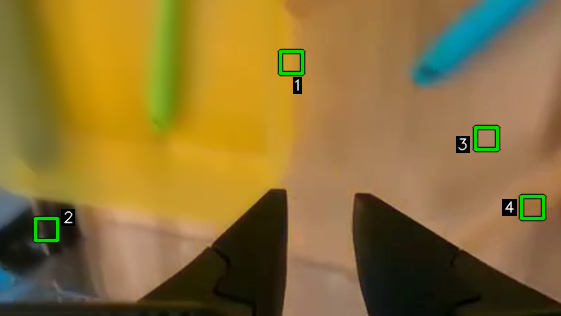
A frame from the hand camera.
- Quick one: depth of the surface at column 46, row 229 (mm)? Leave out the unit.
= 364
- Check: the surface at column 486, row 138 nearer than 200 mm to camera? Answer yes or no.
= no
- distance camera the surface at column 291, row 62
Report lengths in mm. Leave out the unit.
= 256
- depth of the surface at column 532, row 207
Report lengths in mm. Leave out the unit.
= 221
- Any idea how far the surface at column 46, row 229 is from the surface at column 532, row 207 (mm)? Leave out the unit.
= 348
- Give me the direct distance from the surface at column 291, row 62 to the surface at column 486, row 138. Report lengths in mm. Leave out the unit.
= 116
